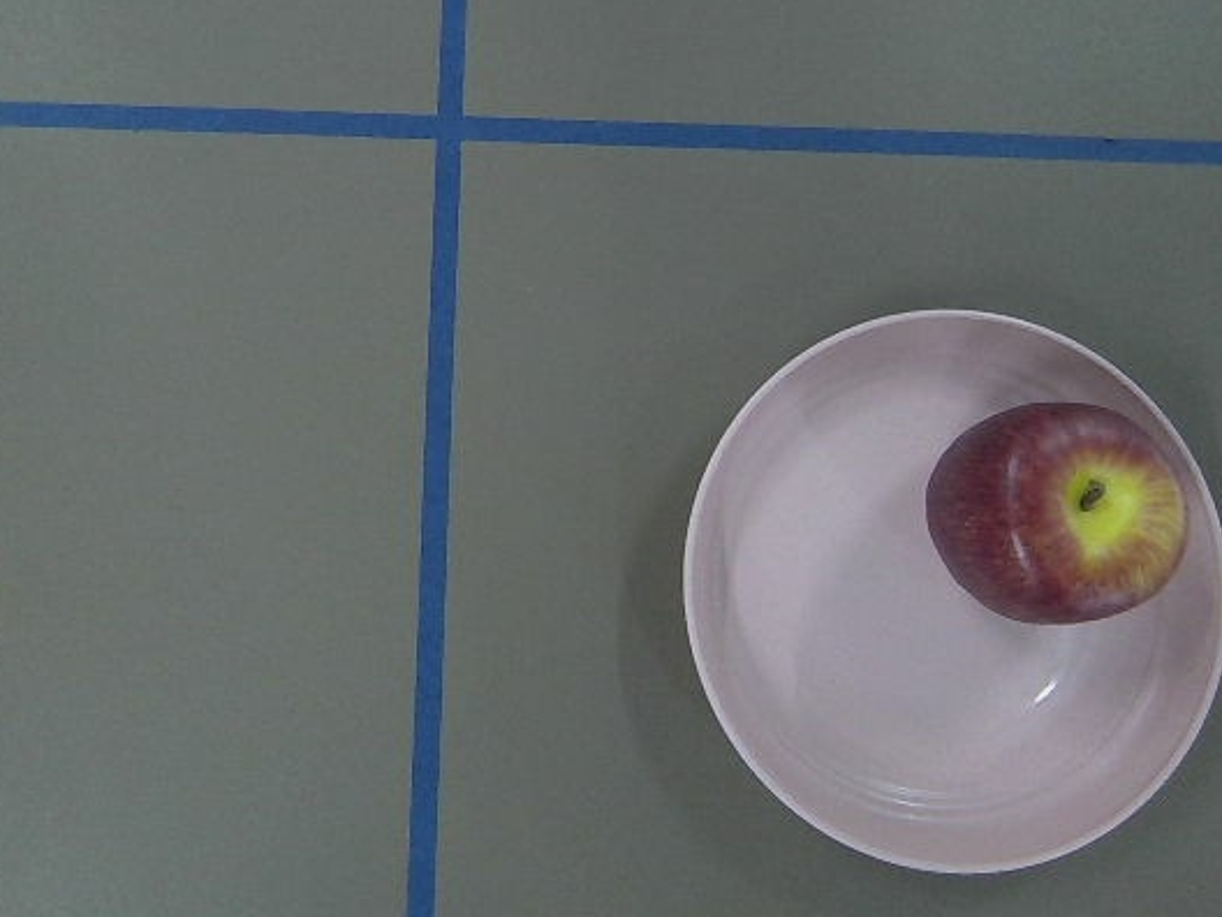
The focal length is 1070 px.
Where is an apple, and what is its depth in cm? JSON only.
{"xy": [1056, 517], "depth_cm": 34.5}
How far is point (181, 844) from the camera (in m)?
0.397
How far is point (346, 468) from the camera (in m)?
0.414
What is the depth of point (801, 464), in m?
0.414
